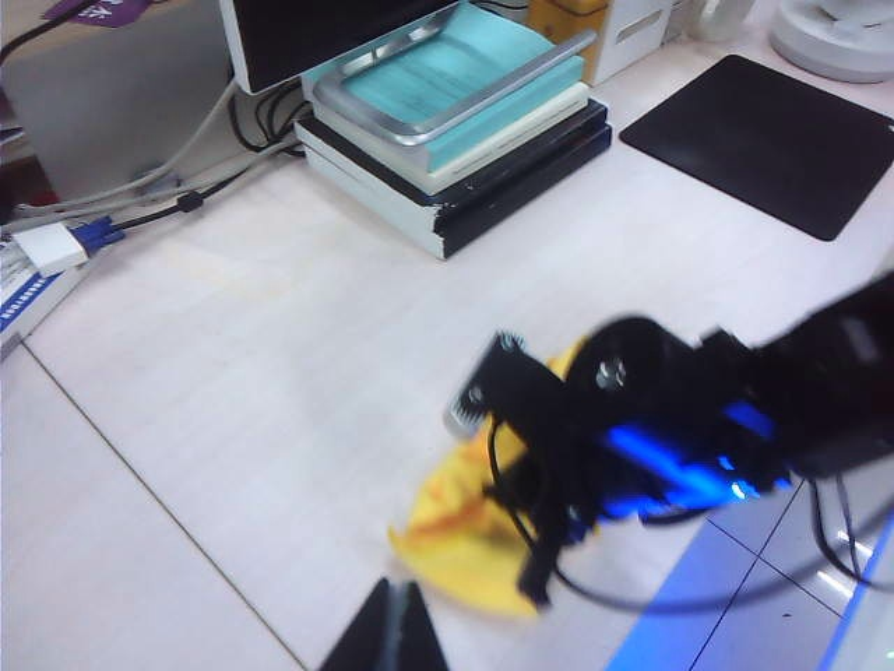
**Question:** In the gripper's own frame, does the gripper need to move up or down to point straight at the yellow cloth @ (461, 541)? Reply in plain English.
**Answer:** It's down.

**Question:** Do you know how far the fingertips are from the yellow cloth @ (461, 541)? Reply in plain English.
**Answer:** The gap is 34.5 cm.

